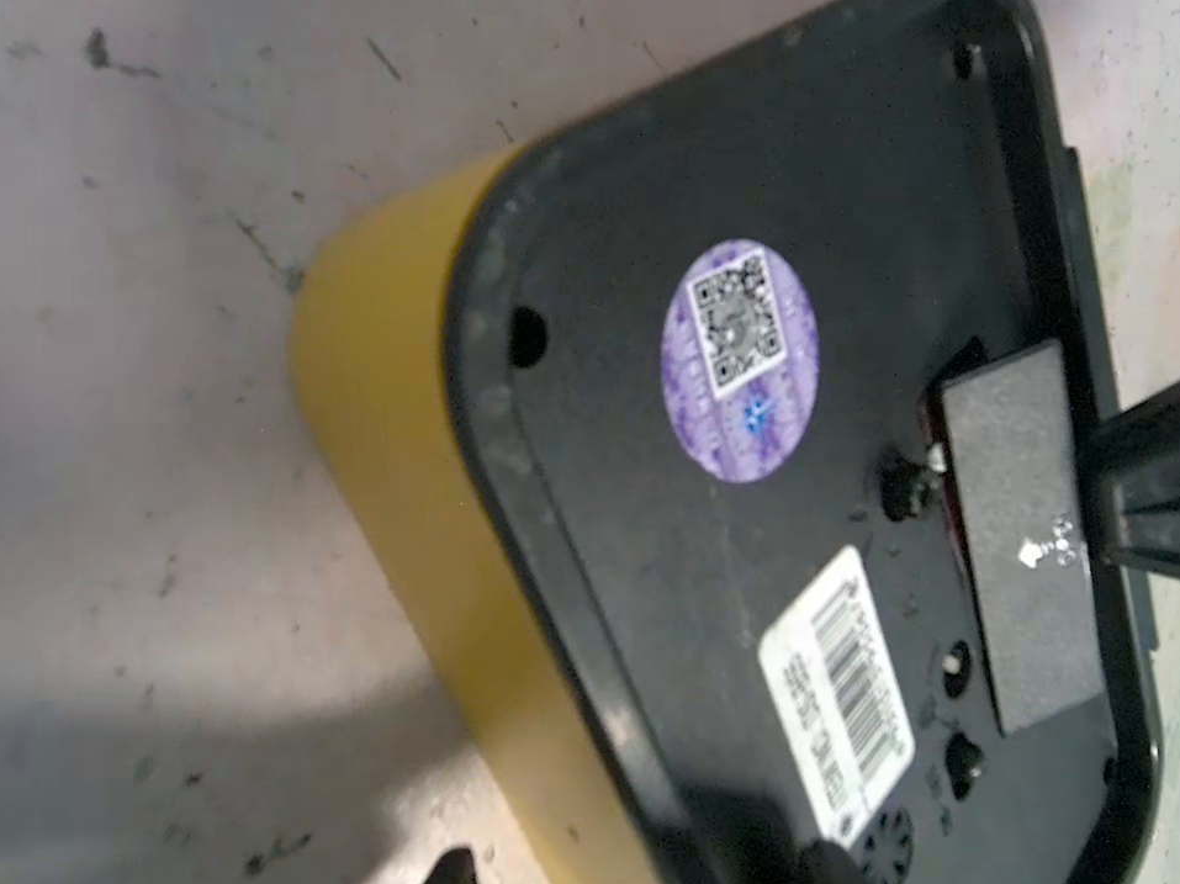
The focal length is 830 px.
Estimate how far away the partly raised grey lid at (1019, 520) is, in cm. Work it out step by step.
Real size: about 5.2 cm
Edge pixels: (999, 359), (1045, 719)
Size in pixels = sqrt((1045 - 999)^2 + (719 - 359)^2) = 363 px
Distance from the camera = focal length * real size / size in pixels = 830 * 5.2 / 363 = 11.9 cm
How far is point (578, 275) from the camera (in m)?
0.07
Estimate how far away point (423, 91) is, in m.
0.10
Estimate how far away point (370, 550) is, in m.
0.09
